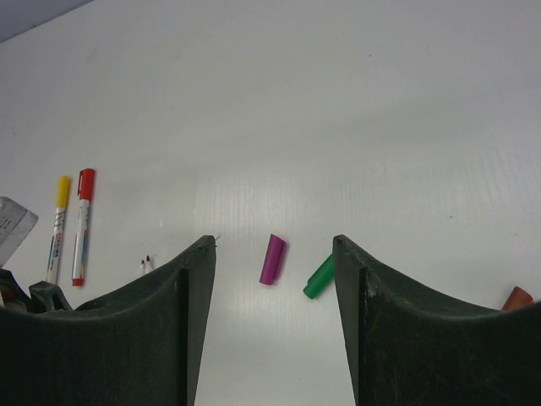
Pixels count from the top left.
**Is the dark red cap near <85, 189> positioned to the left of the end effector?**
Yes.

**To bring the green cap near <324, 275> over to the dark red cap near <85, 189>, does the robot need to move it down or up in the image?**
up

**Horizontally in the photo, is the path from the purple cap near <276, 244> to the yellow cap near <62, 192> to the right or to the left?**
left

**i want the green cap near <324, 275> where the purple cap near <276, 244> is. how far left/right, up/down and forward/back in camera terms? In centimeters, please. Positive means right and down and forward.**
-3.6, -2.1, +2.1

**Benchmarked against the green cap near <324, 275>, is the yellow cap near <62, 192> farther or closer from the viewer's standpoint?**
farther

